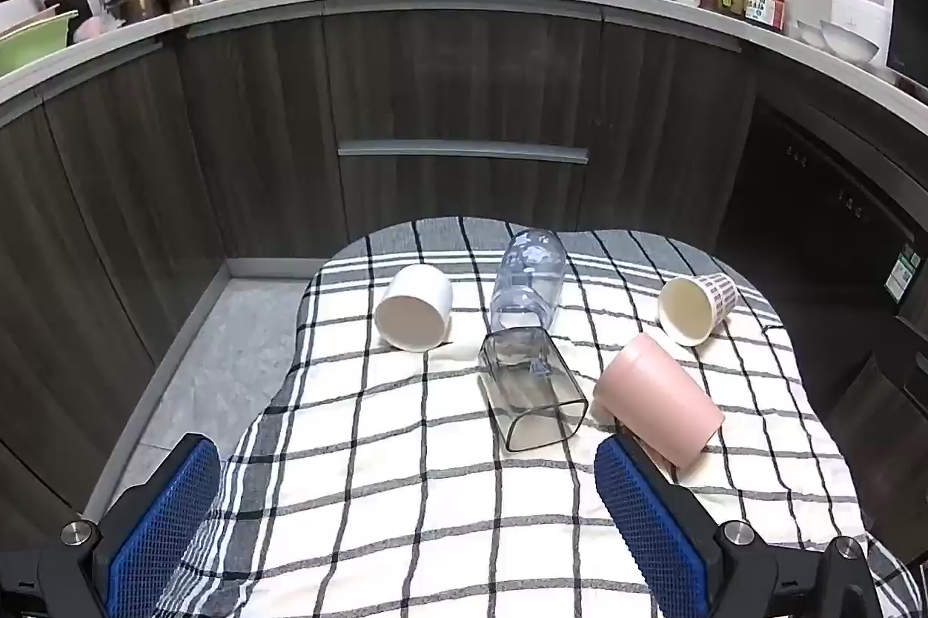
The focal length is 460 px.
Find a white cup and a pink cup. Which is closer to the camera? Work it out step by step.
White cup: pixel (413, 308), depth ~ 41.2 cm
Pink cup: pixel (644, 385), depth ~ 32.5 cm
Comparison: 32.5 < 41.2
Closer: pink cup
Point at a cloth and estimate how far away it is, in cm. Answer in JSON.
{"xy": [389, 585], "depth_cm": 27.2}
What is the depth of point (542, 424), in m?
0.37
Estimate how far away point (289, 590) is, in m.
0.27
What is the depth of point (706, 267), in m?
0.53
